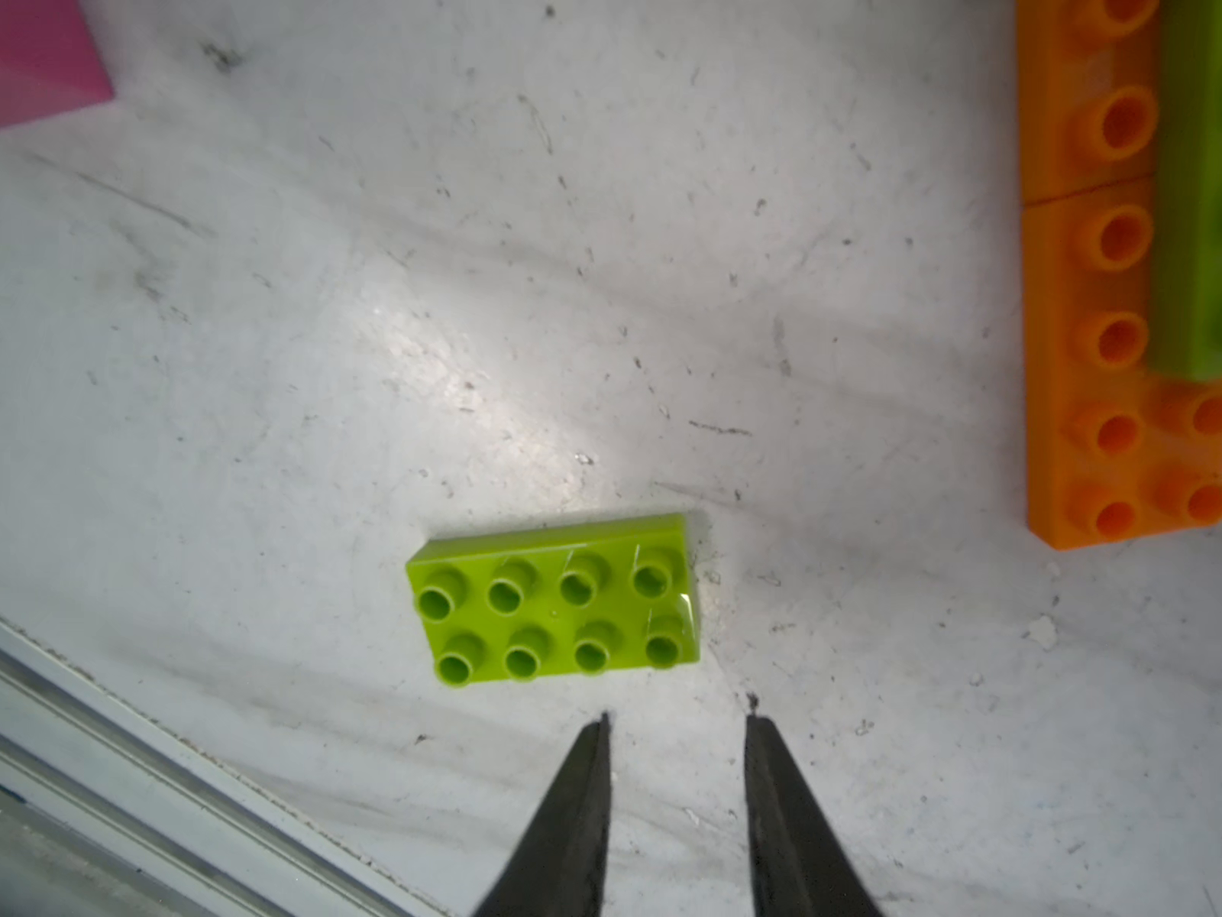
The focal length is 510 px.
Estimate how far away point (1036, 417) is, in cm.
10.2
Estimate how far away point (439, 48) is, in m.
0.094
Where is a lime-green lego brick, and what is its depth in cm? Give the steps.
Location: (539, 603)
Edge pixels: (421, 618), (691, 588)
Size in pixels = sqrt((691 - 421)^2 + (618 - 588)^2) = 272 px
Actual size ≈ 6.0 cm
Distance from the camera = focal length * actual size / size in pixels = 510 * 6.0 / 272 = 11.2 cm
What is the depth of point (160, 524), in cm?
12.5
